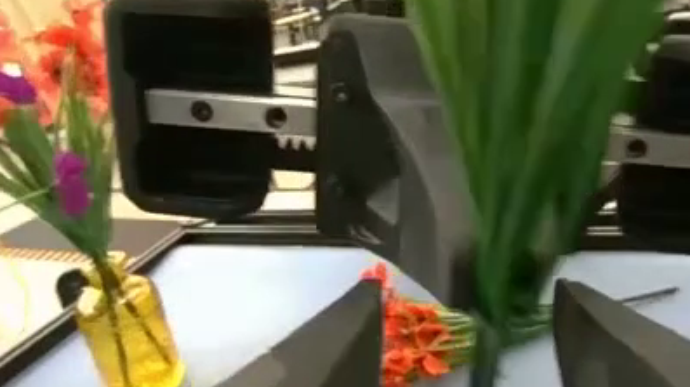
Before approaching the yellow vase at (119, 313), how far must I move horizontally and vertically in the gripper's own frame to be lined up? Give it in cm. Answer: left by 25.3 centimetres, down by 18.1 centimetres
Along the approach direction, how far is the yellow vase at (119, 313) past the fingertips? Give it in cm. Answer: approximately 29.7 centimetres
